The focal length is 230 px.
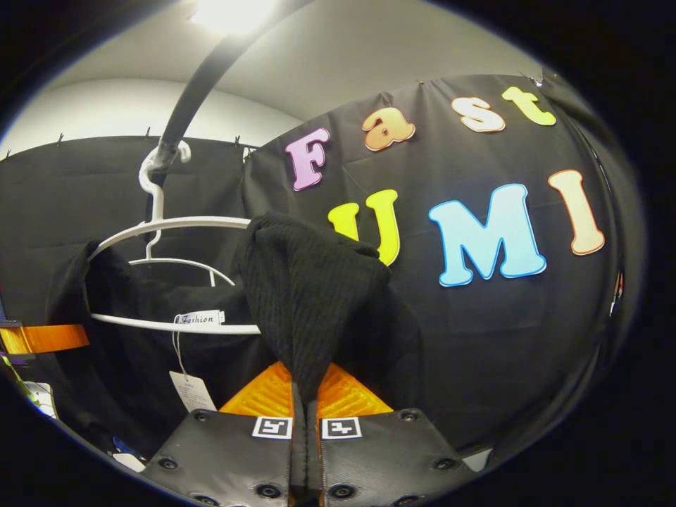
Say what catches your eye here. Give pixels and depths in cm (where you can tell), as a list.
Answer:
- hanger [158,207]
- white tag [191,391]: 13.8 cm
- rail [191,91]
- garment [311,296]

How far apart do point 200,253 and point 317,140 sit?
0.956m

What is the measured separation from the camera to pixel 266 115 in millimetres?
2448

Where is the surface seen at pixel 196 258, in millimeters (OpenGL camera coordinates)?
(-801, -26, -1094)

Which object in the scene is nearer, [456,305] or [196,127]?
[456,305]

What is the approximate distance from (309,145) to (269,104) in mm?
2199

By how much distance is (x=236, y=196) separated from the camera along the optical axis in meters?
1.211

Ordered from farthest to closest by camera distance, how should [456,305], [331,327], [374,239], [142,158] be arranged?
[142,158] > [374,239] > [456,305] > [331,327]

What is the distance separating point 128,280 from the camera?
158mm

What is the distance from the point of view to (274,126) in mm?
2683

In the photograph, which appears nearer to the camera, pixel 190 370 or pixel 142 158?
pixel 190 370

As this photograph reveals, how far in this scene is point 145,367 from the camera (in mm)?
132

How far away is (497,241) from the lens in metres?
0.546

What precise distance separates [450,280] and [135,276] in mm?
737

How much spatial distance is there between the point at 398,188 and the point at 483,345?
0.664 m

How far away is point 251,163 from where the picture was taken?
3.931 ft

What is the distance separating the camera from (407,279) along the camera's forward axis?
0.722 m

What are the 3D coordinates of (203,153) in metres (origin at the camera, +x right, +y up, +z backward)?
(-0.888, 0.790, -1.189)
